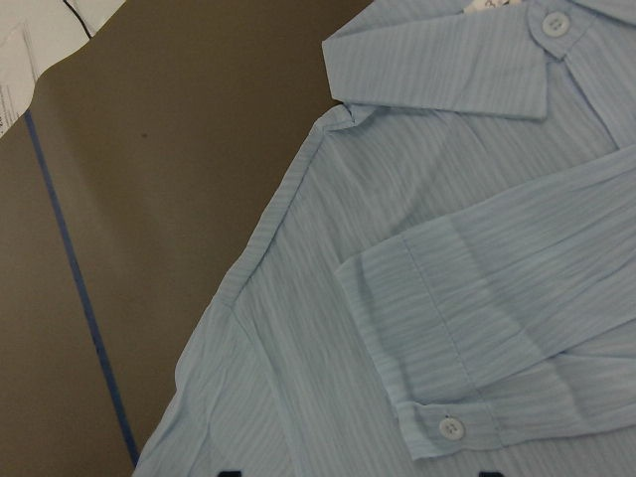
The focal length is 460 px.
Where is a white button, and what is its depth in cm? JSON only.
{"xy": [555, 22], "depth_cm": 23.0}
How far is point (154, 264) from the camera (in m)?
0.355
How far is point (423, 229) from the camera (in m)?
0.257
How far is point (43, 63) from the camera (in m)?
0.611
